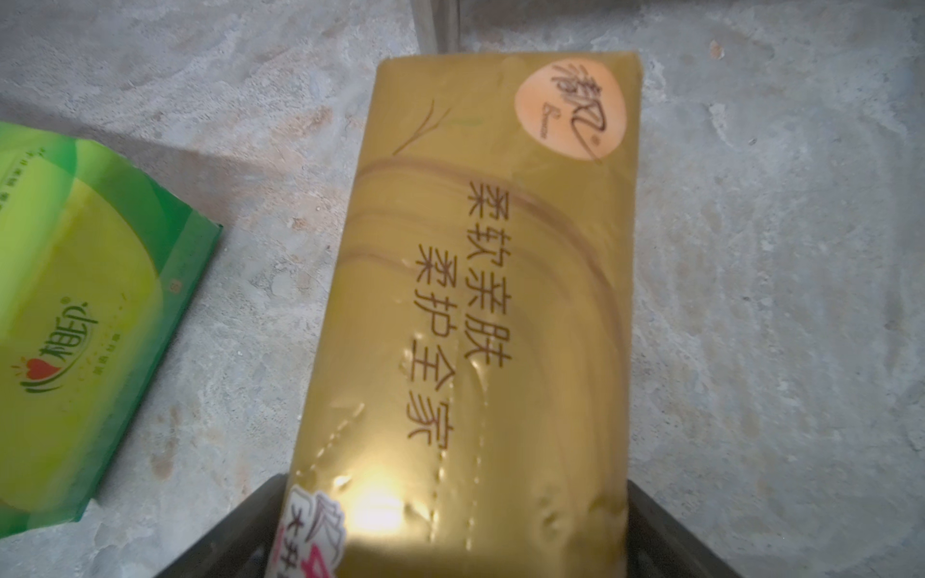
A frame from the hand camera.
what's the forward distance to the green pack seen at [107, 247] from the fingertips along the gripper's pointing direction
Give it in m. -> About 0.058 m along the axis.
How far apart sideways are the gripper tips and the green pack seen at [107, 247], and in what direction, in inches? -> Something like 5.3 in left.
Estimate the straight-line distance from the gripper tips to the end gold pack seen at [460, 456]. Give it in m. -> About 0.034 m from the end gold pack seen at [460, 456].
